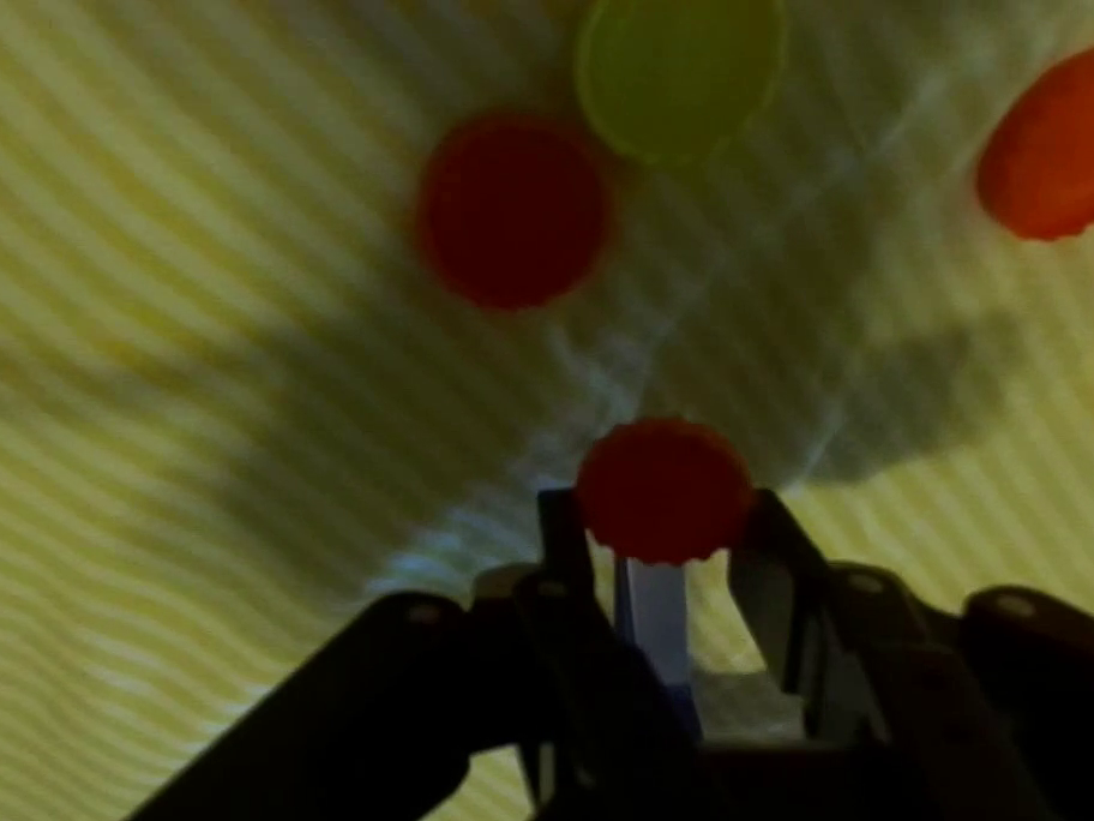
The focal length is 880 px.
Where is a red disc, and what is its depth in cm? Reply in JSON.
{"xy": [512, 196], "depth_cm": 14.1}
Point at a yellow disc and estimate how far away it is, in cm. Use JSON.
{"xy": [677, 61], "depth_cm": 13.2}
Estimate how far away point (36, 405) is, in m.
0.158
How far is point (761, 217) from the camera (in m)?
0.151
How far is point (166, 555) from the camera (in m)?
0.180
